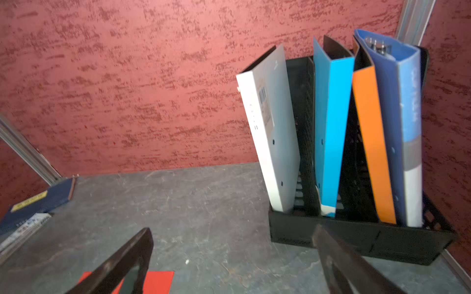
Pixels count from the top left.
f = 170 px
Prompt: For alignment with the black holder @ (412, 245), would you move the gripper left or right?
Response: Right.

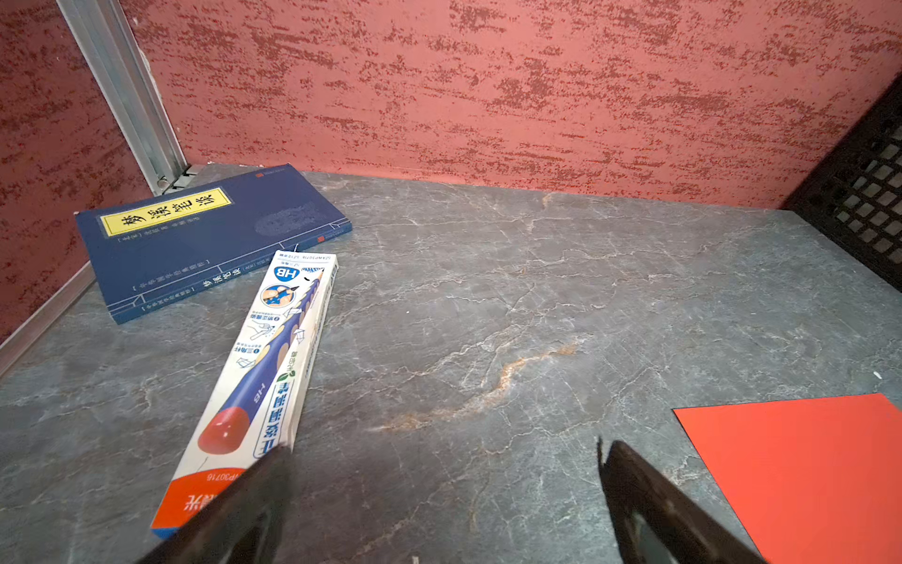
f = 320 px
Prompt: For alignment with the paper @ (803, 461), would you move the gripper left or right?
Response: Right.

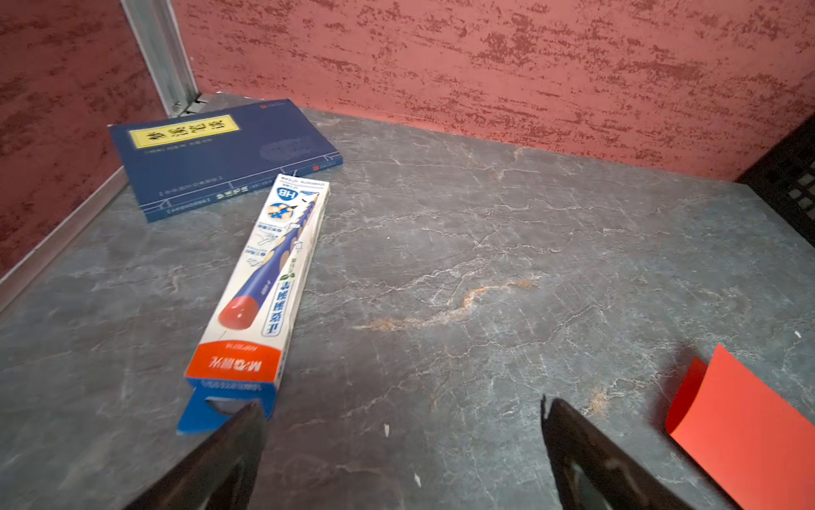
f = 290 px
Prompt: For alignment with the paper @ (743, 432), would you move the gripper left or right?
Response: Right.

